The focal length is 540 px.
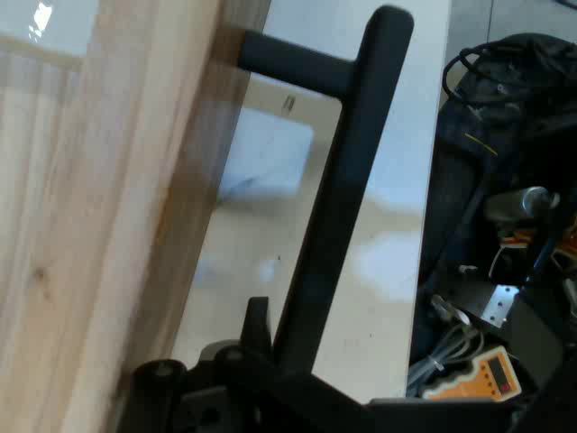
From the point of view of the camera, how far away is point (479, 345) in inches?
23.44

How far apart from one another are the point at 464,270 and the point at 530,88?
0.236 m

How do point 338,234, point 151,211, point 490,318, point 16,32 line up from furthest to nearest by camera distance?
1. point 490,318
2. point 16,32
3. point 338,234
4. point 151,211

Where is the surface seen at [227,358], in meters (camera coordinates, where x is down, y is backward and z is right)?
(0.032, -0.123, -0.014)

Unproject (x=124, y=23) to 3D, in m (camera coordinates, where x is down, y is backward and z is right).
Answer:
(-0.048, -0.138, -0.041)

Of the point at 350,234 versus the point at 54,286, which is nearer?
the point at 54,286

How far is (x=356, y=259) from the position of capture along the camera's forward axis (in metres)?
0.257

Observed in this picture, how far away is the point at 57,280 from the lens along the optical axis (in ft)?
0.466

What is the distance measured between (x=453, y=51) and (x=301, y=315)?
2.171 feet

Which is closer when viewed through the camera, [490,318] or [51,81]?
[51,81]

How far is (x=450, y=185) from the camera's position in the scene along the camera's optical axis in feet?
2.151

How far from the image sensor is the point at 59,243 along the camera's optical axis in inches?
5.56

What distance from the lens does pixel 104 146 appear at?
5.47 inches

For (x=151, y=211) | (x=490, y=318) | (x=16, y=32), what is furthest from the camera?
(x=490, y=318)

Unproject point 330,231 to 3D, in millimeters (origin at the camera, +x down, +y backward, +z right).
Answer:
(5, -189, 14)

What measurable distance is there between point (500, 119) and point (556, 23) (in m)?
0.215

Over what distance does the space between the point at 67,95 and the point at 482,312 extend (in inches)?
16.48

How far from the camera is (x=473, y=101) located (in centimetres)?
66.8

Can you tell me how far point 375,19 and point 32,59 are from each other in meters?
0.157

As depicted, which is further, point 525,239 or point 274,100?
point 525,239

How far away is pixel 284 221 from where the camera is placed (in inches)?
10.15

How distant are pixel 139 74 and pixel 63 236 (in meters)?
0.046

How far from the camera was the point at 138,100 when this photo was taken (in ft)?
0.453
